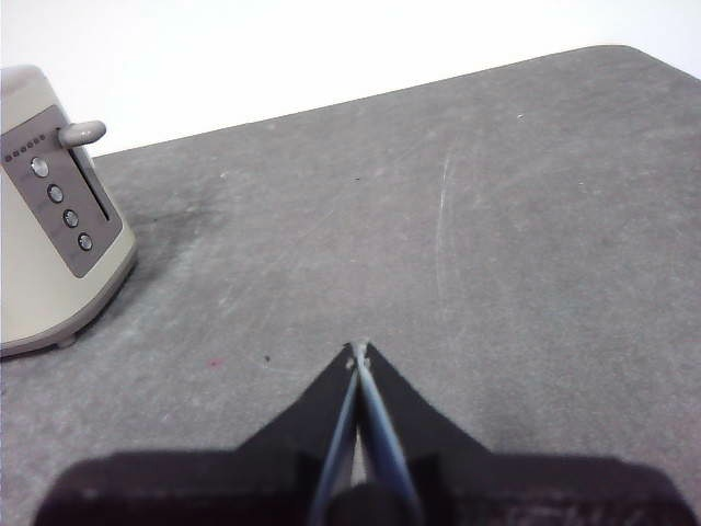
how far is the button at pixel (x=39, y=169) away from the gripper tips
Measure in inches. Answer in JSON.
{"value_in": 12.8}
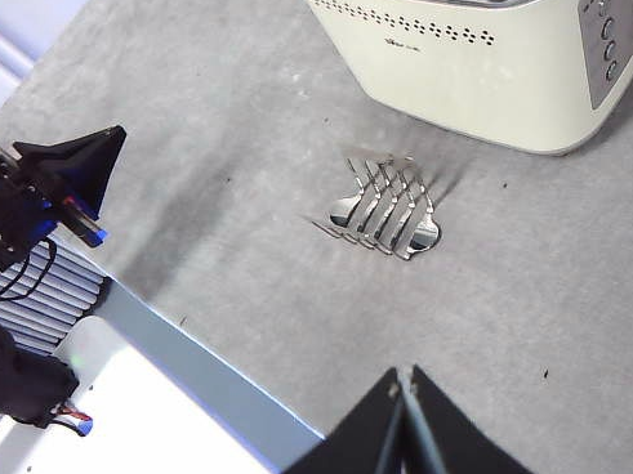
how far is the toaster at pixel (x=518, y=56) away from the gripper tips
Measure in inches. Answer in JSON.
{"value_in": 12.2}
